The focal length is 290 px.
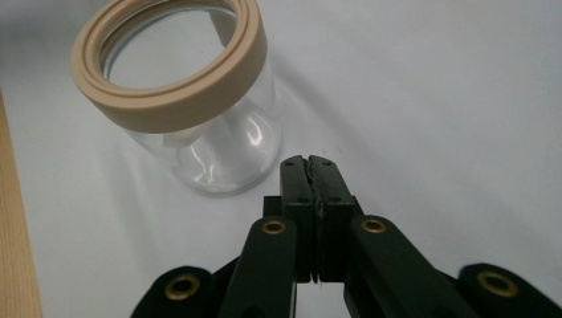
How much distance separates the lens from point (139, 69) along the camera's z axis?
24.1 centimetres

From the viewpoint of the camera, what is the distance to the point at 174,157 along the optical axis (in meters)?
0.193

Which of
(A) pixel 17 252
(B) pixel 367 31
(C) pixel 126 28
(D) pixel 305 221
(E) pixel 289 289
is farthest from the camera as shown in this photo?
(B) pixel 367 31

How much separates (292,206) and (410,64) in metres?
0.180

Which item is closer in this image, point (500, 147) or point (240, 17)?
point (240, 17)

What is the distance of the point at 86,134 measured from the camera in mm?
216

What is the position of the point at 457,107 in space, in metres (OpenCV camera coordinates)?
(0.117, -0.033, 0.188)

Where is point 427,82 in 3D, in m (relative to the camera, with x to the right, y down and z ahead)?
(0.102, -0.053, 0.200)

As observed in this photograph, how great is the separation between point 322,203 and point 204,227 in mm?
113

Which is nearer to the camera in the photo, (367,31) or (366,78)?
(366,78)

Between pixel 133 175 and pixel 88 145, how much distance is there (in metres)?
0.050

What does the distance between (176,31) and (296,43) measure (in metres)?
0.111

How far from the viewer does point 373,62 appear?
0.700 ft

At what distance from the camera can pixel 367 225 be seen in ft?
0.232

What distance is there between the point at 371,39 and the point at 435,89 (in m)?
0.064

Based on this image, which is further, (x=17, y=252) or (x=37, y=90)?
(x=37, y=90)

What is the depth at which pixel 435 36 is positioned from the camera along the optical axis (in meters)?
0.218

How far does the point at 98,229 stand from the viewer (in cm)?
18.0

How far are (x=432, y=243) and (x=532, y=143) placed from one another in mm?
90

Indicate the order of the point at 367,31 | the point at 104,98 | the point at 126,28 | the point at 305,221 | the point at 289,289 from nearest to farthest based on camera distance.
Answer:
the point at 289,289 < the point at 305,221 < the point at 104,98 < the point at 126,28 < the point at 367,31

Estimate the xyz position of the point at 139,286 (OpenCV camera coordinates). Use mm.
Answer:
(-79, 72, 161)

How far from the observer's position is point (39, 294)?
16.6cm

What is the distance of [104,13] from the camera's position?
0.126 m
